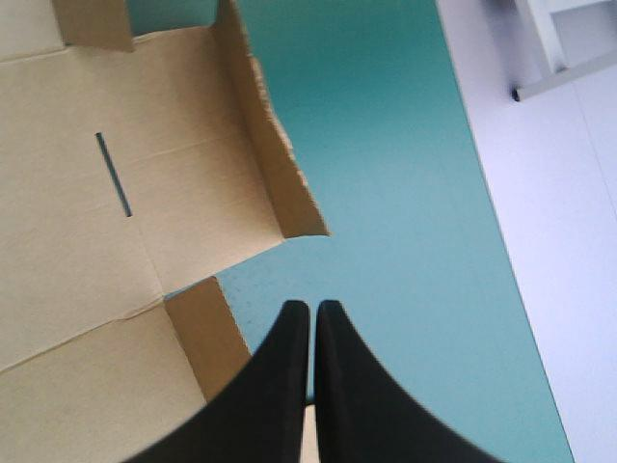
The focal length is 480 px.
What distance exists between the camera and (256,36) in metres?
0.395

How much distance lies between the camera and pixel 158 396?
32.3 cm

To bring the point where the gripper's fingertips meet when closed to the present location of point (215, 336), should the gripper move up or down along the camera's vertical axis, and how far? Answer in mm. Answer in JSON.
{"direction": "down", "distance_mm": 55}

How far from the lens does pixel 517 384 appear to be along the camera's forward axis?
49.8cm

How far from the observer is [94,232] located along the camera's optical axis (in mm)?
314

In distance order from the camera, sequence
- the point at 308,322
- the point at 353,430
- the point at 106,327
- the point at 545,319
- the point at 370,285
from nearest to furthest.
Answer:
the point at 353,430
the point at 308,322
the point at 106,327
the point at 370,285
the point at 545,319

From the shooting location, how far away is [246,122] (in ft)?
1.231

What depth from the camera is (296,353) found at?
9.1 cm

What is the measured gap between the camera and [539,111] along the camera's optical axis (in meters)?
1.517

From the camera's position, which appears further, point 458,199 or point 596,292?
point 596,292

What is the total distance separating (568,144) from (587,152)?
0.099 metres

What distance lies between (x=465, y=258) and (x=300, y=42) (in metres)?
0.262

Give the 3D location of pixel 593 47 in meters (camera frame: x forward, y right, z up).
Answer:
(1.614, 0.961, 0.542)

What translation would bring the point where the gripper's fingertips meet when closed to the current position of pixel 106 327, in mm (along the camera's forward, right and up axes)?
(189, -132, -45)

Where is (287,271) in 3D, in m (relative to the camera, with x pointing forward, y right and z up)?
(0.383, -0.016, -0.050)

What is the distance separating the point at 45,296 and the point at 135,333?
0.195 feet

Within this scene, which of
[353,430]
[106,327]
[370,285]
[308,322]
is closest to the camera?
[353,430]

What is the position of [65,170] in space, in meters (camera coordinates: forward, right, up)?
(0.310, -0.157, 0.025)

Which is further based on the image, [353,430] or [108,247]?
[108,247]

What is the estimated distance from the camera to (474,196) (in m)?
0.496

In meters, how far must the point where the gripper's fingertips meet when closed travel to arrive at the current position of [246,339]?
0.251

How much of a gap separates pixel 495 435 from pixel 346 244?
0.252 metres

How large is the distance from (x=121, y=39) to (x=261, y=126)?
112mm

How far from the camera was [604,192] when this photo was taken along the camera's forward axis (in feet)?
5.333

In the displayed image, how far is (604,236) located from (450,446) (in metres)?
1.810

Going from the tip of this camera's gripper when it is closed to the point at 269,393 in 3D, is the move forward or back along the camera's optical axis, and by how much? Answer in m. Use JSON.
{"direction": "back", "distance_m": 0.045}

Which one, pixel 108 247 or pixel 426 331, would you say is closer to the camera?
pixel 108 247
